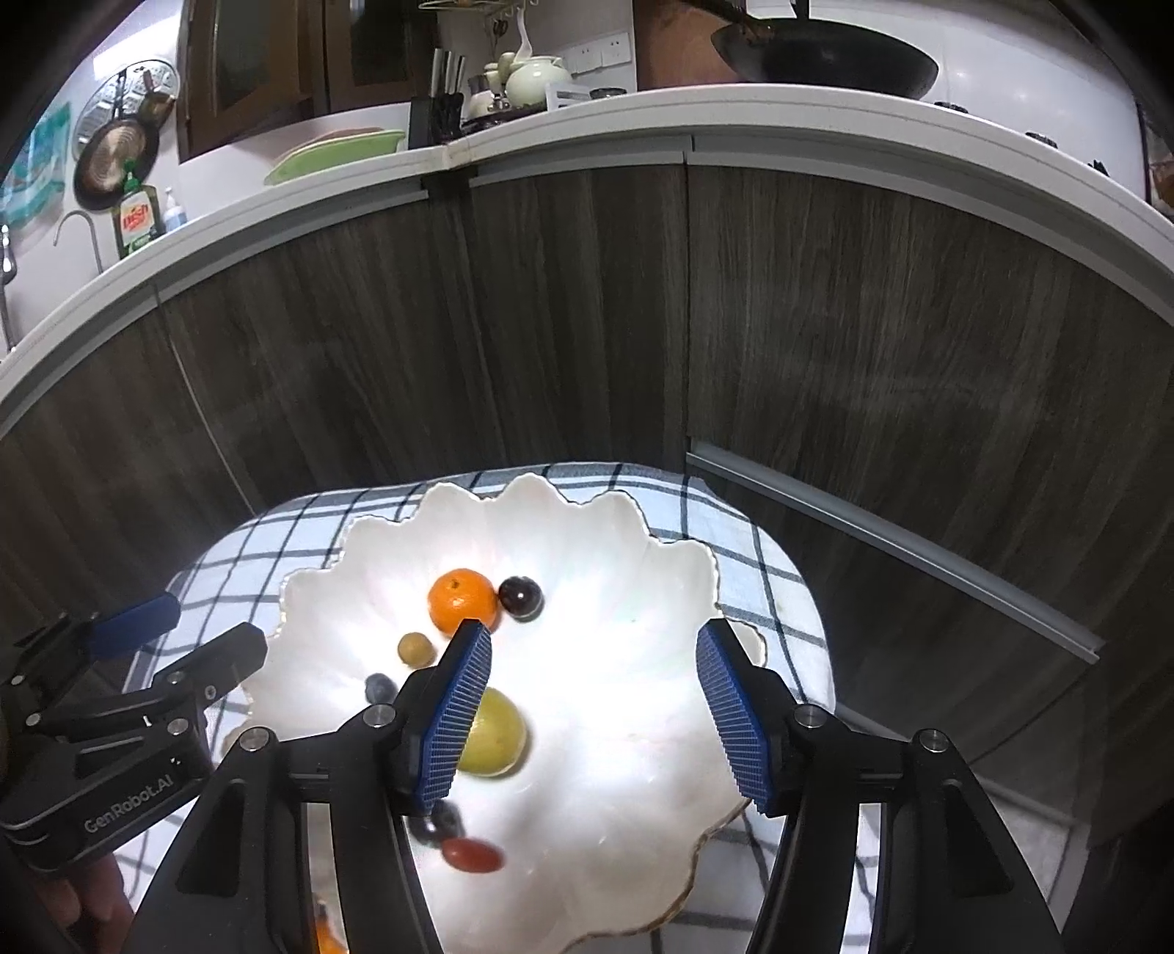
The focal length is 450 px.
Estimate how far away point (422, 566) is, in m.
0.293
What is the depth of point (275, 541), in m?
0.365
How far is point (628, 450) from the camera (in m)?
0.605
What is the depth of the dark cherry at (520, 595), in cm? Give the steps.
Physical size ≈ 2.9 cm
Edge pixels: (508, 579), (535, 616)
Apparent size = √((535 - 508)² + (616 - 579)²) = 46 px
Depth = focal length × physical size / apparent size = 450 × 2.9 / 46 = 28.4 cm
